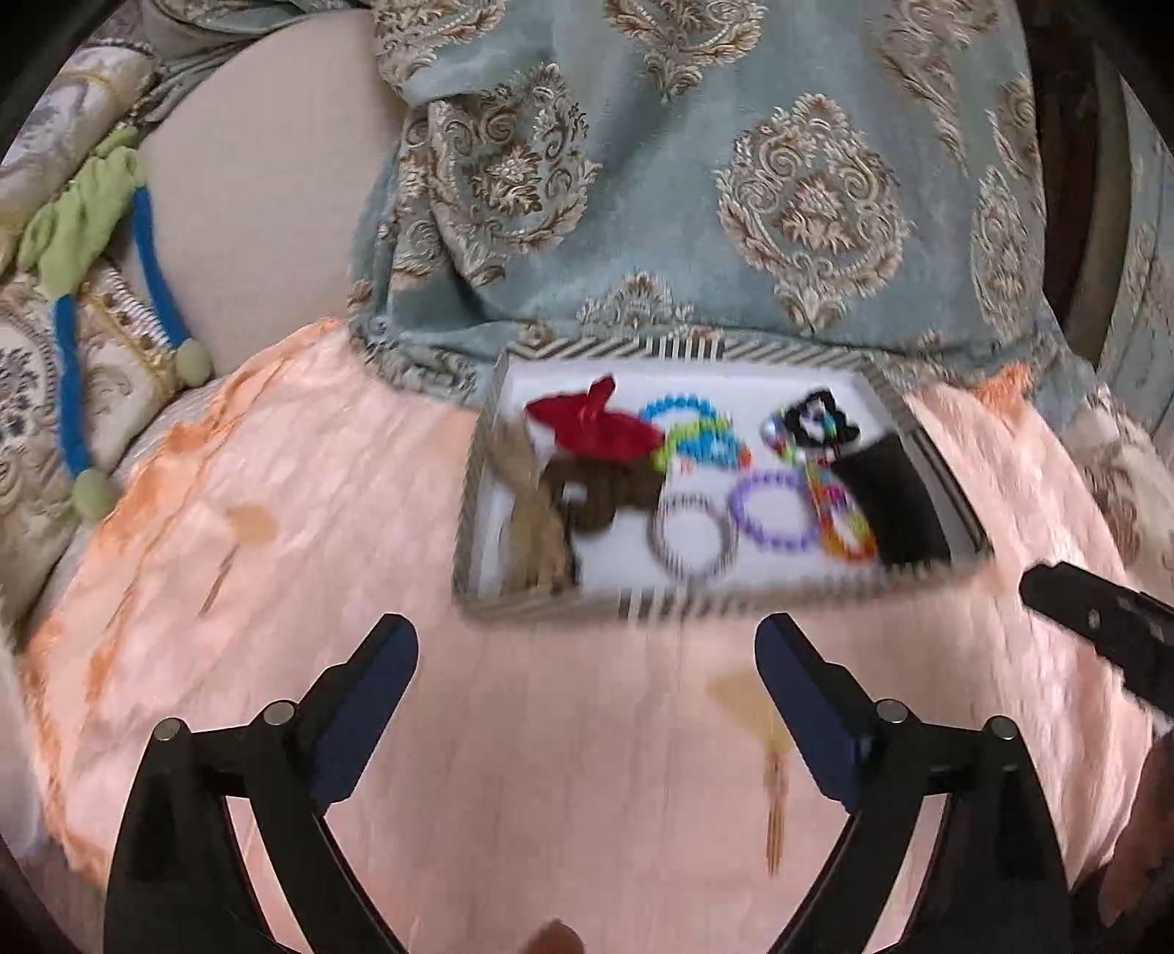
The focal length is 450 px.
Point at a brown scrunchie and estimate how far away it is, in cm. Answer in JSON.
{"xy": [613, 485], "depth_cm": 26.6}
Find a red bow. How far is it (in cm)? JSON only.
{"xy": [585, 428], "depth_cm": 28.0}
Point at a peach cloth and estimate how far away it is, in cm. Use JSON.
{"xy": [552, 770], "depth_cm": 17.0}
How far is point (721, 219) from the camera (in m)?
0.35
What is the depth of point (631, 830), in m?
0.15
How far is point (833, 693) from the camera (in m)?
0.07
